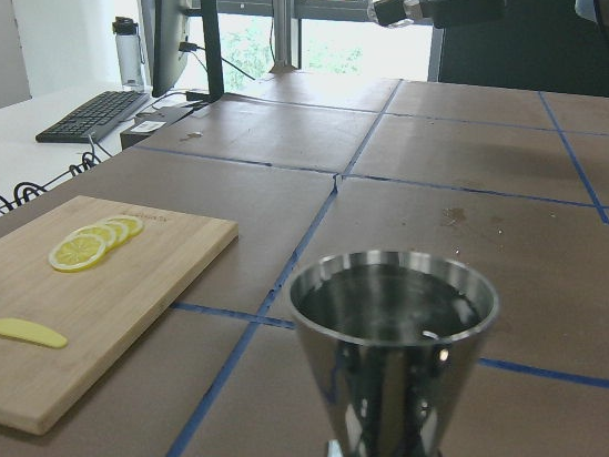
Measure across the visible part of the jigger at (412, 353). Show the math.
True size ≈ 5.5 cm
Endpoints: (305, 353), (478, 353)
Apparent size = 478 − 305 = 173 px
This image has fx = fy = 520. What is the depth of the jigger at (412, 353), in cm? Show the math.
Depth = focal length × true size / apparent size = 520 × 5.5 / 173 = 16.5 cm
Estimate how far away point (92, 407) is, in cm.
40.5
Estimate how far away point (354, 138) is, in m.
1.04
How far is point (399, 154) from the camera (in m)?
0.96
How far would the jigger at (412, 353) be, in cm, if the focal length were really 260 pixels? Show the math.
Depth = focal length × true size / apparent size = 260 × 5.5 / 173 = 8.3 cm
